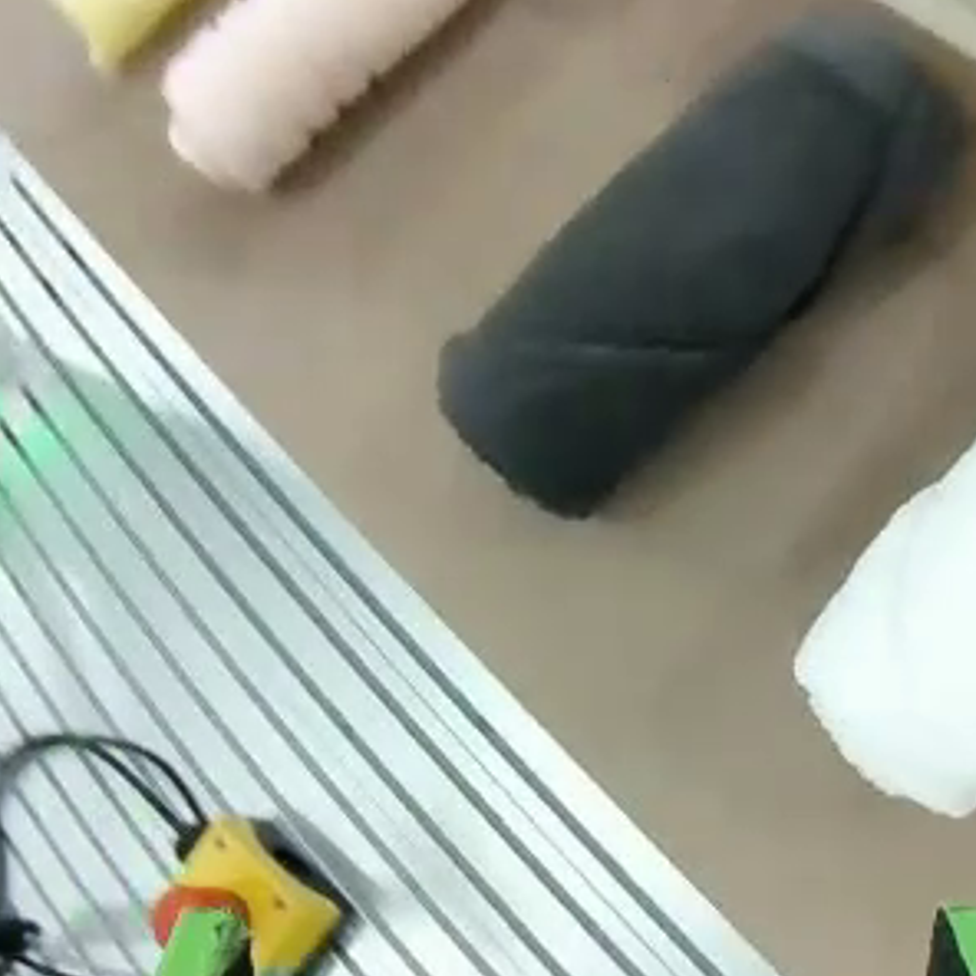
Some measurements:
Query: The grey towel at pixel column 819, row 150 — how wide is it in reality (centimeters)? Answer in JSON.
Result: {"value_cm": 7.8}
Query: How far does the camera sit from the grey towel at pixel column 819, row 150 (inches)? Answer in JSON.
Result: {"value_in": 14.7}
